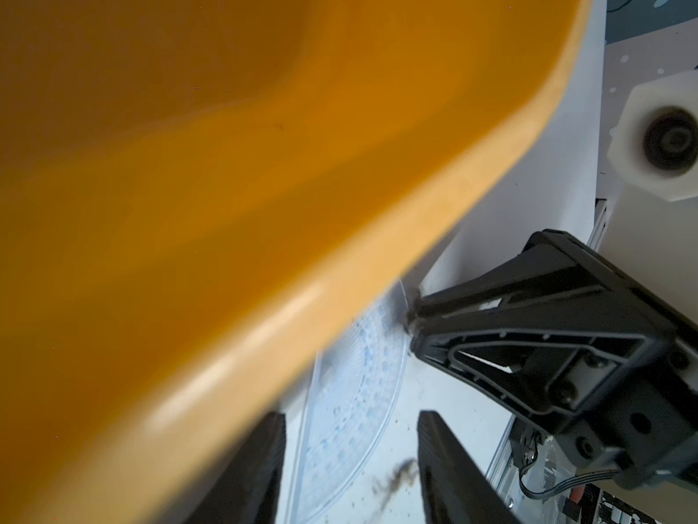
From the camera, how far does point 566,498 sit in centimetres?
58.6

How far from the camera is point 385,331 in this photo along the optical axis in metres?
0.134

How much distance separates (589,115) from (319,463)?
0.430 m

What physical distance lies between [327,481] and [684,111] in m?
0.172

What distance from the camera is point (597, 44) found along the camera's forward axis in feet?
1.024

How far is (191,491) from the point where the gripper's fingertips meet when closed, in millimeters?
49

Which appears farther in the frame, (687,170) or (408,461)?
(408,461)

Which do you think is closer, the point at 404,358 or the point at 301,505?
the point at 301,505

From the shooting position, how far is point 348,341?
11.8 cm

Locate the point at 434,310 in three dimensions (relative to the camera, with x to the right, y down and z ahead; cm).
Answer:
(4.2, 2.2, 14.4)

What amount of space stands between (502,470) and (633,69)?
0.507m

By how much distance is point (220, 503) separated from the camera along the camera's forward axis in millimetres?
62

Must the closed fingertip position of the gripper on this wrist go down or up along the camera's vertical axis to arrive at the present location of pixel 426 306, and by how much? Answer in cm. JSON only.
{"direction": "up", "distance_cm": 2.8}

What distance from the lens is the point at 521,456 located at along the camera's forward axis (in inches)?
11.31

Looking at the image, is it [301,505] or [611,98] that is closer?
[301,505]

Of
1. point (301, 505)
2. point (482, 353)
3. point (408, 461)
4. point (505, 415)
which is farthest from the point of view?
point (505, 415)

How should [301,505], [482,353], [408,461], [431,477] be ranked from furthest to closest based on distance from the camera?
[408,461] > [482,353] > [301,505] > [431,477]

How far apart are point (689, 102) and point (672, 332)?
0.237ft

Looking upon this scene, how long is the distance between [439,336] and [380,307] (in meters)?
0.027

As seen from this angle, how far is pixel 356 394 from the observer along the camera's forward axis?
0.126 metres

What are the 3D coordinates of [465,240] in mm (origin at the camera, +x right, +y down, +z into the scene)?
(69, -12, 172)

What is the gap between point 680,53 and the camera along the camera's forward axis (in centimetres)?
35.5

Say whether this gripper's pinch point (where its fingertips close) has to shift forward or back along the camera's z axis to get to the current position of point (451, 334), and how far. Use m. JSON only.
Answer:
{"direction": "forward", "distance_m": 0.025}

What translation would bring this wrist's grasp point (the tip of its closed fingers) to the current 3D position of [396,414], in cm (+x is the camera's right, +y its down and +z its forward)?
(2.2, 2.3, 5.2)

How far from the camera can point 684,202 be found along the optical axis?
99 mm

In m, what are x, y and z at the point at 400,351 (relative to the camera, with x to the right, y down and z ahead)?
(0.025, 0.041, 0.144)

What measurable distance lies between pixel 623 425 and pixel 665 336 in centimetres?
3.9
